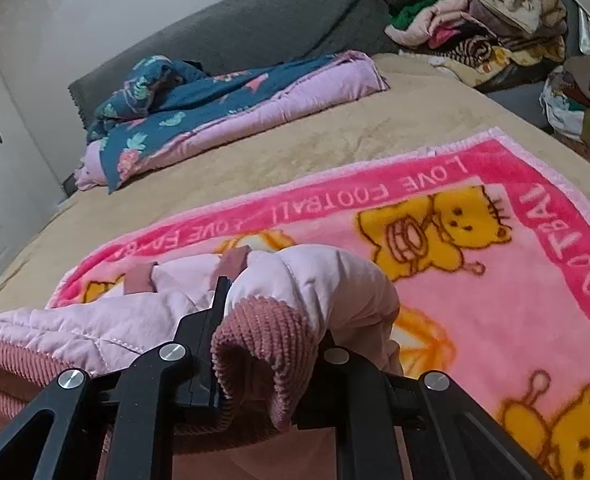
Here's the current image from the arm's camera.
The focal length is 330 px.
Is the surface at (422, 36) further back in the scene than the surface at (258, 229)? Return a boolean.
True

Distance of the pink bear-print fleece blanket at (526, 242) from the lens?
35.8 cm

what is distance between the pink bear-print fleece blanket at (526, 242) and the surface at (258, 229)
44.9 cm

